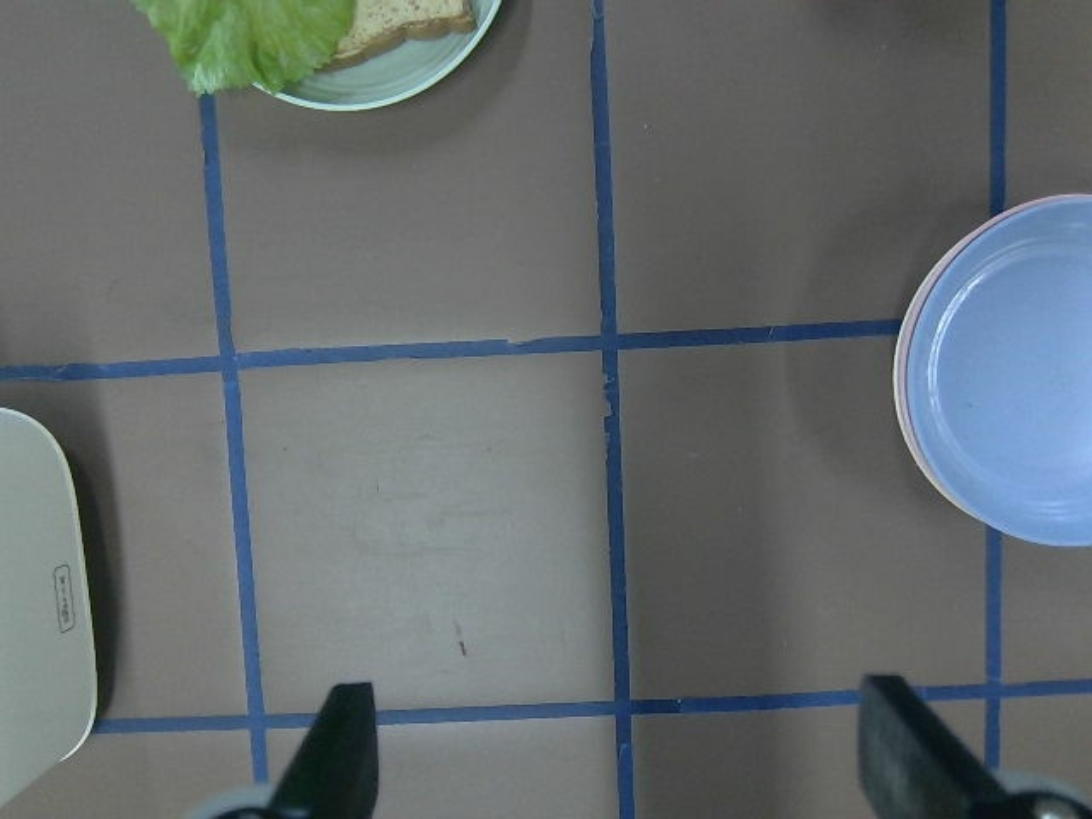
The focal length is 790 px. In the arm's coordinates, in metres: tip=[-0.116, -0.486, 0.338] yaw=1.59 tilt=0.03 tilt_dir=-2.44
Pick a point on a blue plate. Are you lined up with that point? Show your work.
Blue plate: at (999, 348)
Where the gripper would land: (579, 456)
Error right in the image ≈ 0.259 m
Error up in the image ≈ 0.066 m
Image right, in the arm's axes = (cos(yaw), sin(yaw)) = (cos(1.59), sin(1.59)) = (-0.019, 1.000)
Image up, in the arm's axes = (-sin(yaw), cos(yaw)) = (-1.000, -0.019)
Move = error right * image right + error up * image up = 0.259 * (-0.019, 1.000) + 0.066 * (-1.000, -0.019) = (-0.071, 0.258) m
Target = tip + move = (-0.116, -0.486) + (-0.071, 0.258) = (-0.187, -0.228) m
Length of the move = sqrt((-0.071)^2 + 0.258^2) = 0.268 m
Lined up (within 0.02 m)? 0.268 >= 0.02, so no
